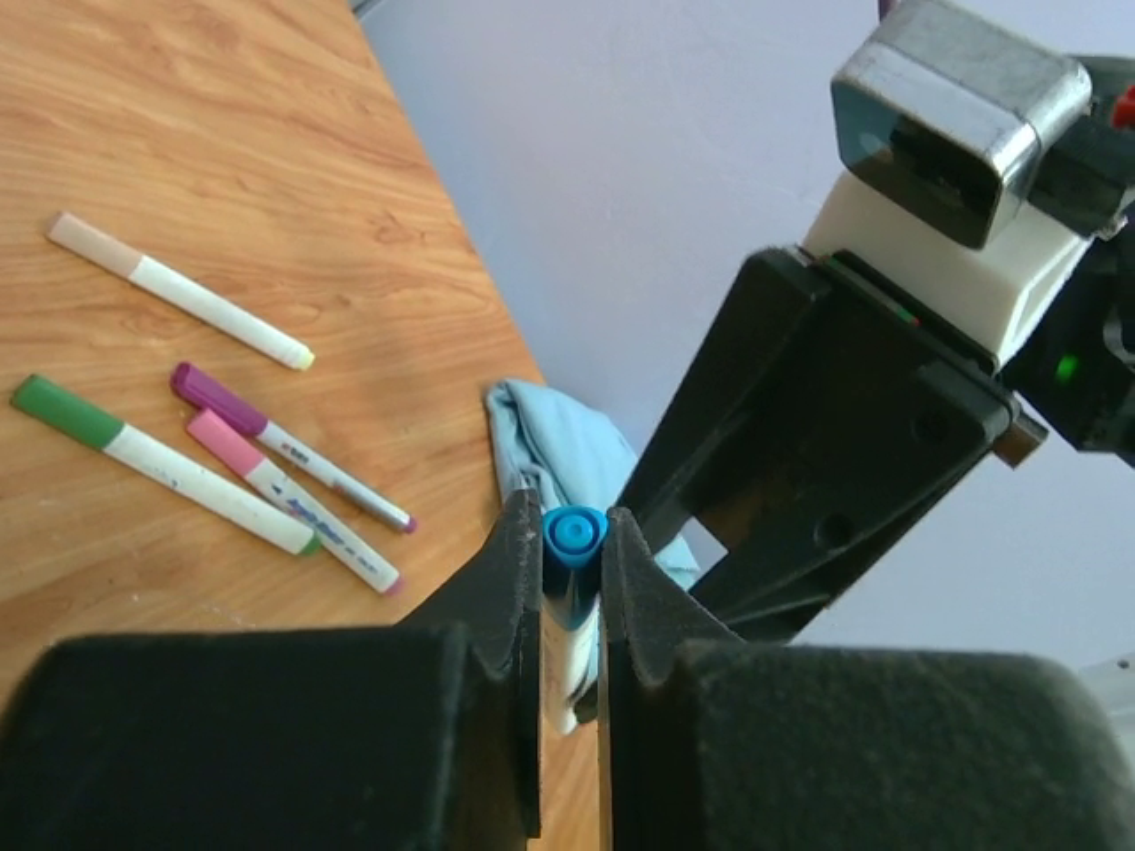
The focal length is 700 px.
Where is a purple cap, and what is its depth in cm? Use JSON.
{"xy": [203, 390], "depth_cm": 28.3}
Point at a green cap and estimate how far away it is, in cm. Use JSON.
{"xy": [38, 398], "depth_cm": 22.3}
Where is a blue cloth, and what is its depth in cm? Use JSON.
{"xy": [557, 447], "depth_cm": 54.5}
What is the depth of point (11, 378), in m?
0.226
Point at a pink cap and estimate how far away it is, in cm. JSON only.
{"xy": [206, 426], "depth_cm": 27.8}
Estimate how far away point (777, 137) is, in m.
0.645
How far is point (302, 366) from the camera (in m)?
0.353
